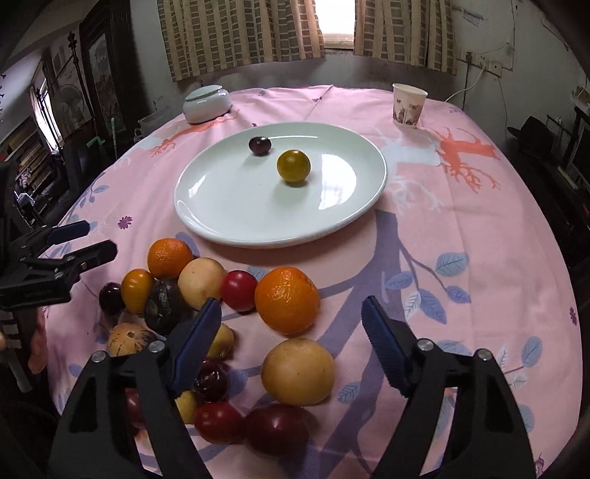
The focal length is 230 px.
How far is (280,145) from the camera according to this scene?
32.8cm

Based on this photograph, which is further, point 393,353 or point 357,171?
point 357,171

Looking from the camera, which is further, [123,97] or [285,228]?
[123,97]

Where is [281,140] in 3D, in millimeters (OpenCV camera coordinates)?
(-17, -158, 331)

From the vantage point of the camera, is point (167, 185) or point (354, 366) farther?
point (167, 185)

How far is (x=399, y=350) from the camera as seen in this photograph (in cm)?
6.9

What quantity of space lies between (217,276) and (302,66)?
117.1cm

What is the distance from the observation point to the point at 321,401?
0.12 meters

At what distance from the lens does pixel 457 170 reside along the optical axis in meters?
0.26

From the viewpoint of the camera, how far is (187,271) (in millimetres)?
170

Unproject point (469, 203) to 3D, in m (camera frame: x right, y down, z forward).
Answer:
(0.221, -0.047, 0.215)

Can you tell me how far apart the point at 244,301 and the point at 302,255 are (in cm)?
6.9

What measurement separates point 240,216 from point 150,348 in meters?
0.18

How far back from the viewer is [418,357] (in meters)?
0.06

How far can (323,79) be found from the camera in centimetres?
92.6

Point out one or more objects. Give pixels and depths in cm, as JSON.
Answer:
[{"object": "pale round fruit", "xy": [299, 372], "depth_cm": 11.3}]

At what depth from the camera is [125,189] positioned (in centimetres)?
33.5
